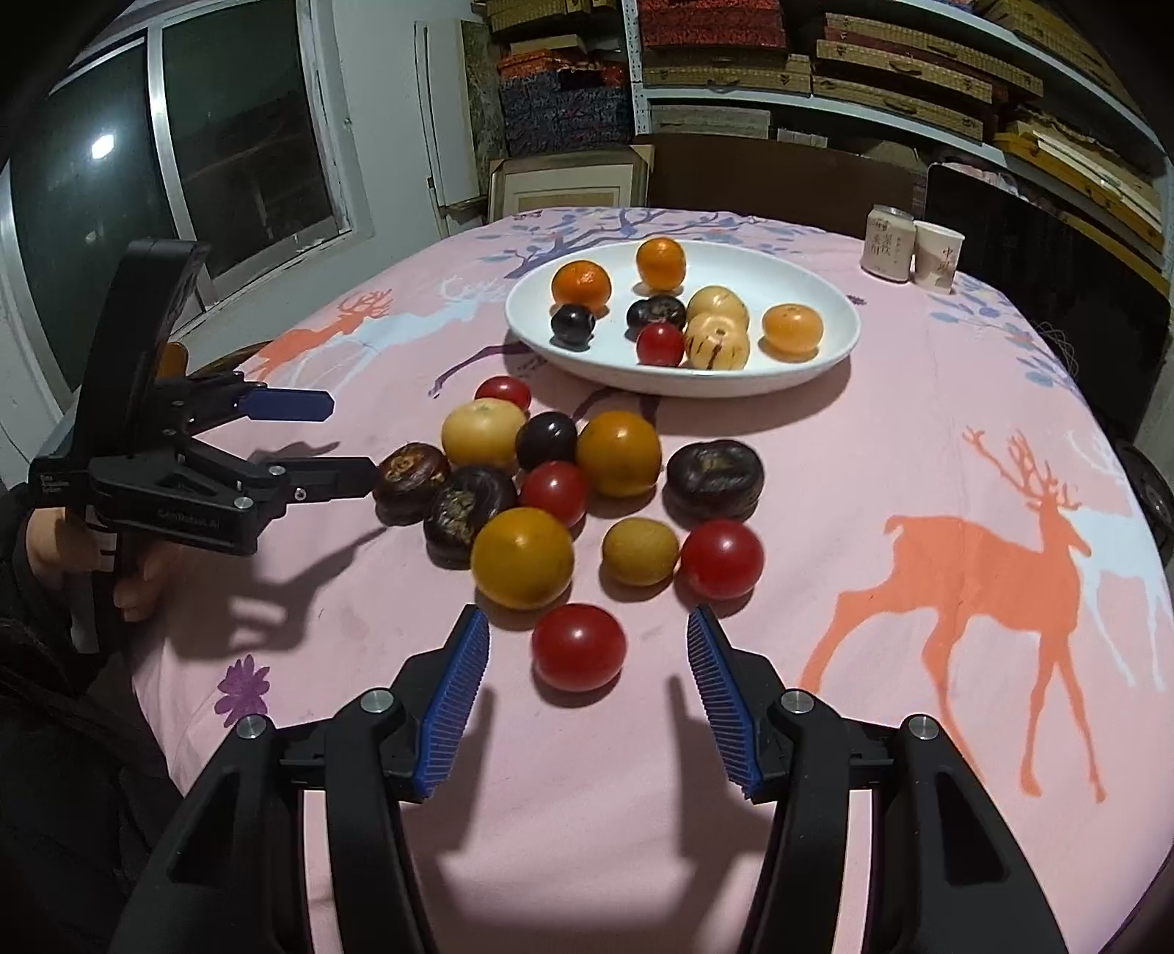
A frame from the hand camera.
| farther of the red tomato @ <577, 643> and the can | The can. |
| breadth of the red tomato @ <577, 643> | 0.030 metres. |
| the paper cup camera distance | 0.353 metres. |
